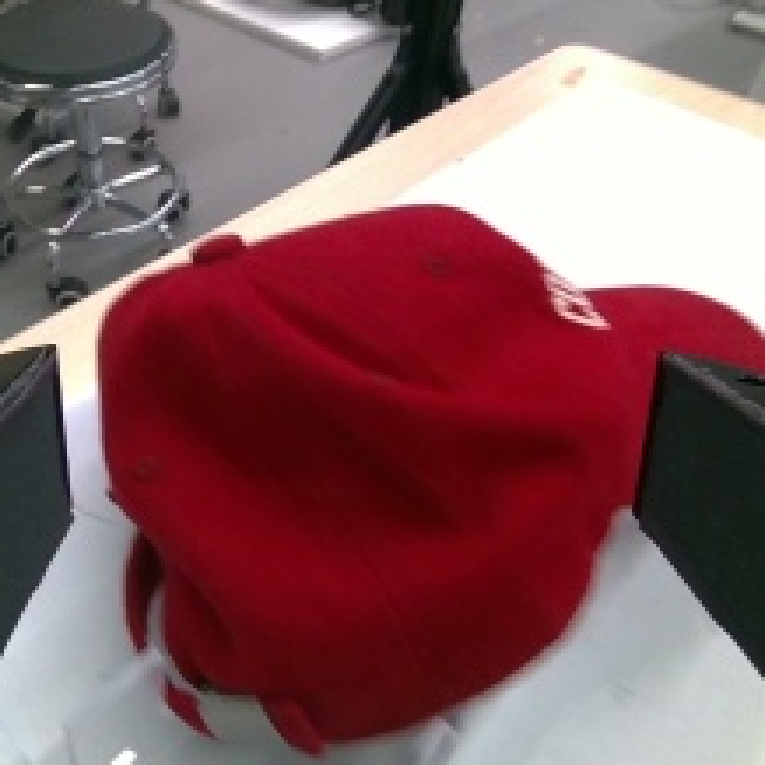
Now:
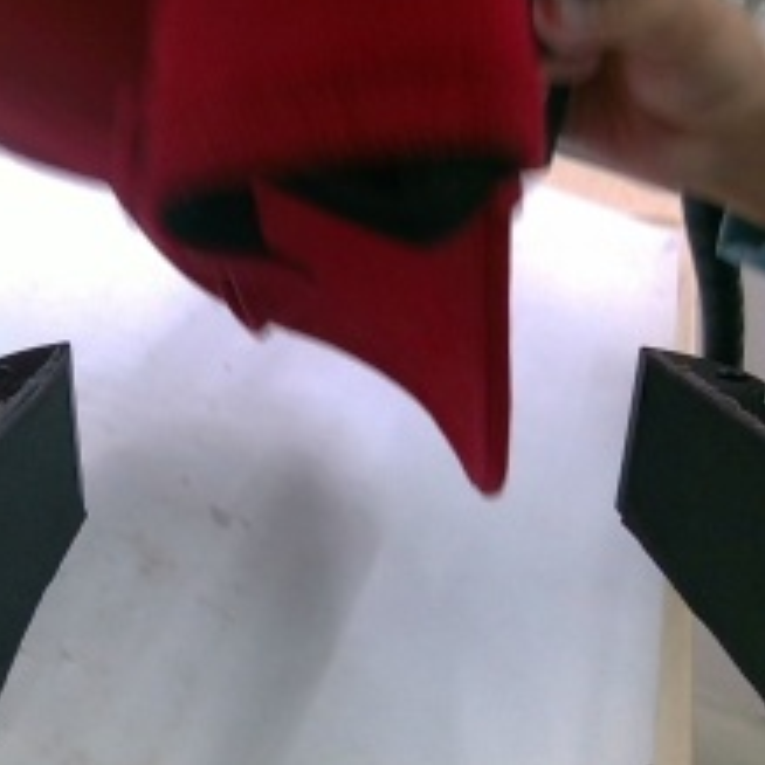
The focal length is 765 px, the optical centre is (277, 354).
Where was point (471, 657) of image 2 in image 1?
out of view
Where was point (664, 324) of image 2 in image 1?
out of view
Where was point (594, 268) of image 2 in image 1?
out of view
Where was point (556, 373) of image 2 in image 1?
out of view
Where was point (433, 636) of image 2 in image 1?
out of view
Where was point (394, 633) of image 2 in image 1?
out of view
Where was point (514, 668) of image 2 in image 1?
out of view
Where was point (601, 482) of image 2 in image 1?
out of view
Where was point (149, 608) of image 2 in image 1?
out of view
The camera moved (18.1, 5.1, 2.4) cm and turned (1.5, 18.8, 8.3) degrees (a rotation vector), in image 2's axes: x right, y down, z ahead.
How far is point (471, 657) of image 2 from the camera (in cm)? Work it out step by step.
Match in image 1: out of view, so can't triangulate
Estimated depth ≈ 25.9 cm
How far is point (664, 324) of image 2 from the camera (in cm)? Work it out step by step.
Match in image 1: out of view, so can't triangulate
Estimated depth ≈ 43.7 cm
